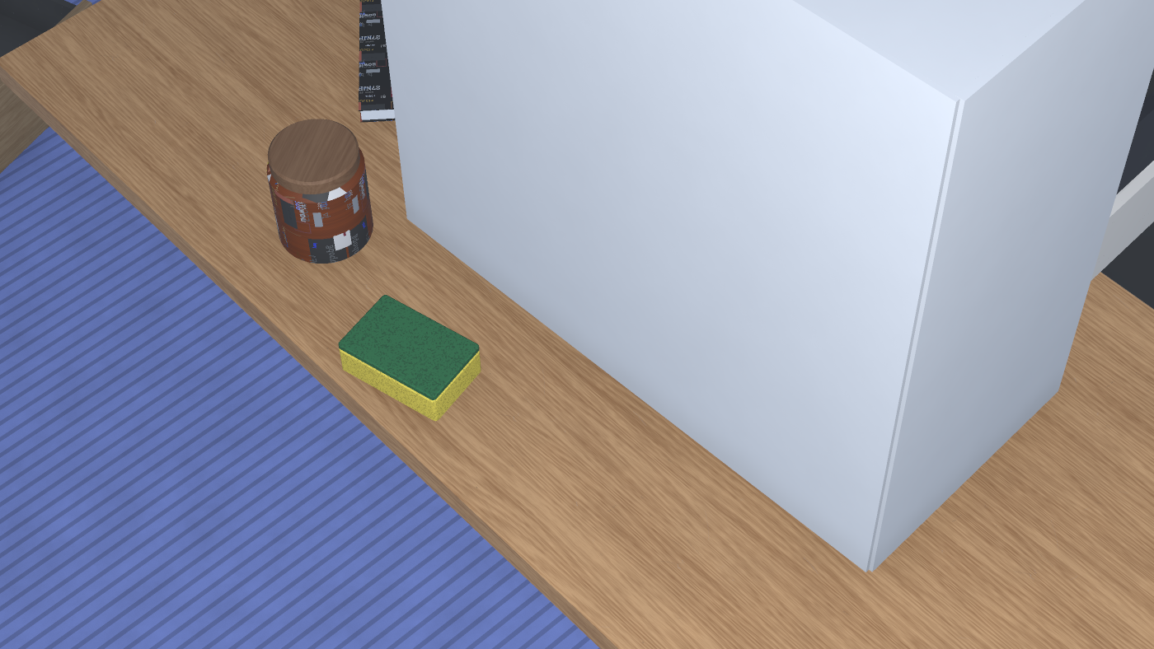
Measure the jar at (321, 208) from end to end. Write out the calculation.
Physical size ~ 12.2 cm
Opposite edges: (308, 119), (329, 262)
Size in the image = sqrt((329 - 308)**2 + (262 - 119)**2) = 145 px
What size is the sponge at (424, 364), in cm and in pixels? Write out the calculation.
Physical size ~ 10.4 cm
Opposite edges: (355, 325), (466, 388)
Size in the image = sqrt((466 - 355)**2 + (388 - 325)**2) = 128 px
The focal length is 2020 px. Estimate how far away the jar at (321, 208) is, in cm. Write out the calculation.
Distance from the camera = focal length * physical size / size in the image = 2020 * 12.2 / 145 = 170.0 cm
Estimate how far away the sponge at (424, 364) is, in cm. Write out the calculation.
Distance from the camera = focal length * physical size / size in the image = 2020 * 10.4 / 128 = 164.1 cm
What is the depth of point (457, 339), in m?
1.623
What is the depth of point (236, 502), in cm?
234.4
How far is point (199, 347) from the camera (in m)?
2.485
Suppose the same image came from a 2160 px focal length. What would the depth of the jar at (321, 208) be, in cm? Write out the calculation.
Distance from the camera = focal length * physical size / size in the image = 2160 * 12.2 / 145 = 181.7 cm
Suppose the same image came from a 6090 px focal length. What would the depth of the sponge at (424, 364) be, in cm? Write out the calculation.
Distance from the camera = focal length * physical size / size in the image = 6090 * 10.4 / 128 = 494.8 cm
